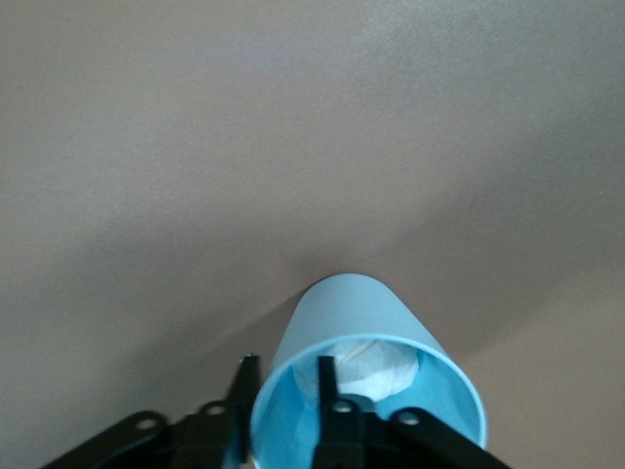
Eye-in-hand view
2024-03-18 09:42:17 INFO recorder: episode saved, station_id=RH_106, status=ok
Which one is closer up, the blue cup located at (346, 313) or point (383, 50)?
The blue cup located at (346, 313).

Am I right that point (379, 451) is closer to the camera than point (574, 89), or not?
Yes.

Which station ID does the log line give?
RH_106

Find how much deeper point (273, 293) is than point (447, 375) in this image. Give it in millimeters.
Approx. 53 mm.

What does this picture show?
A black gripper is at a light blue cup with something whitish inside, against a plain greyish surface.

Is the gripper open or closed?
The gripper is open, with a gap between its two fingers.

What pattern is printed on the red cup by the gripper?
The cup is not red but plain light blue, with no printed pattern visible.

